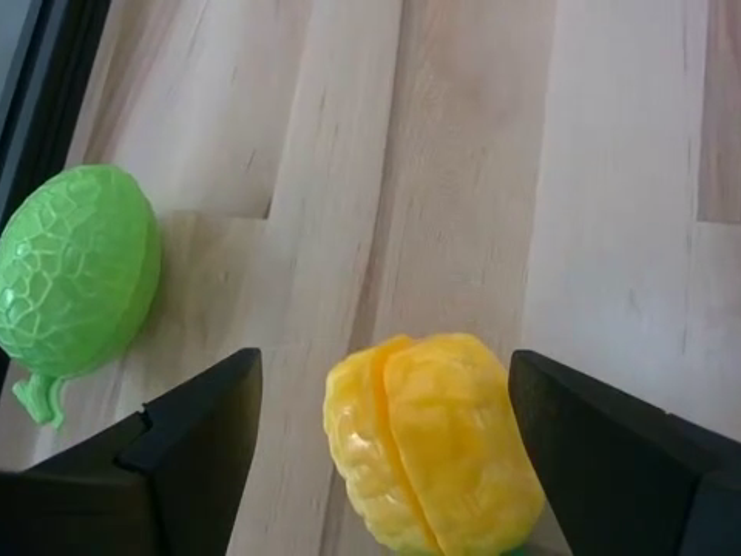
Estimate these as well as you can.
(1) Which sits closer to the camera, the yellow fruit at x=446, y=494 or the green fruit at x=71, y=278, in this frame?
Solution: the yellow fruit
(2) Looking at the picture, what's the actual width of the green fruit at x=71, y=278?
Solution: 0.062 m
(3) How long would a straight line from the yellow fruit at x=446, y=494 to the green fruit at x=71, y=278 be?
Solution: 0.116 m
